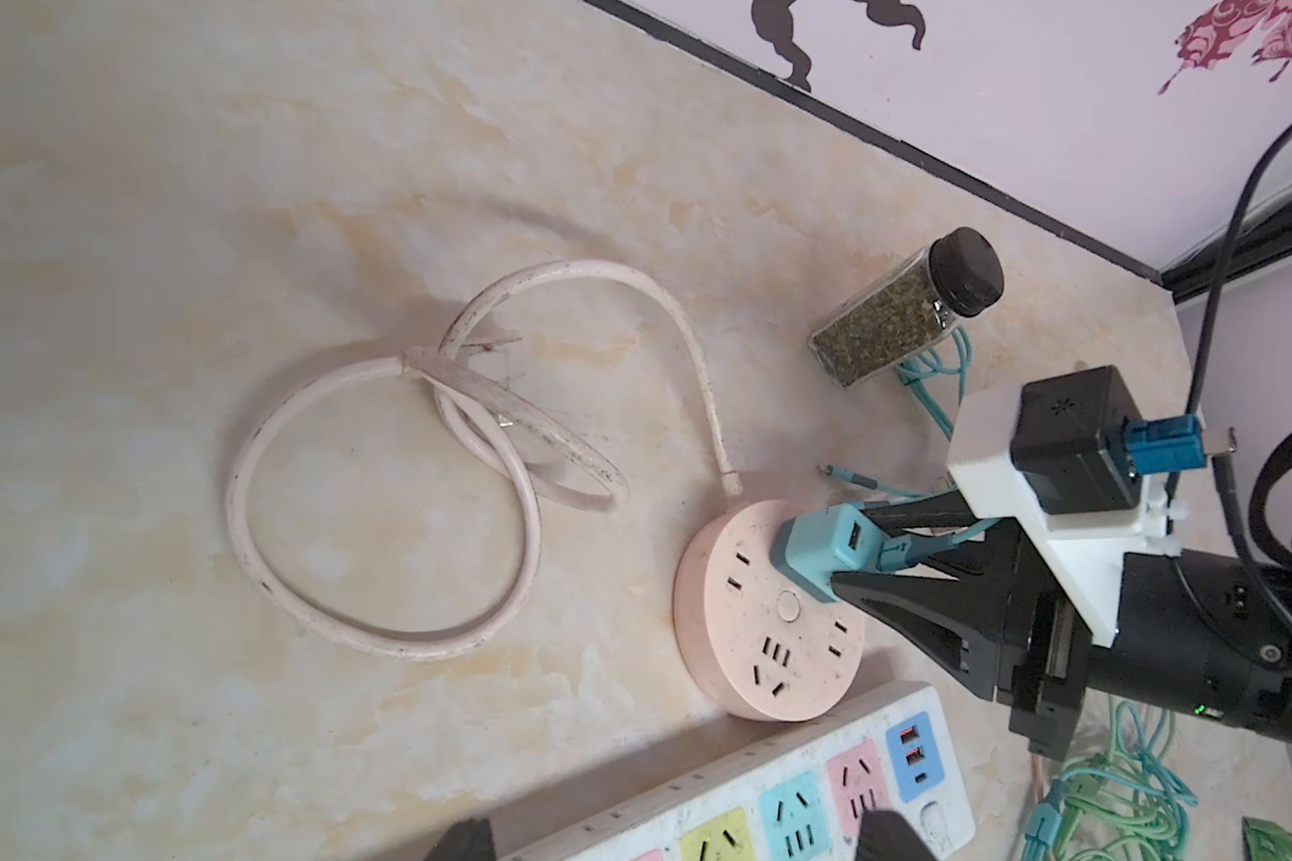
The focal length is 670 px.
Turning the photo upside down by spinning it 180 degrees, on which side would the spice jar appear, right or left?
left
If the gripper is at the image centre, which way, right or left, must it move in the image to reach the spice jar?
right
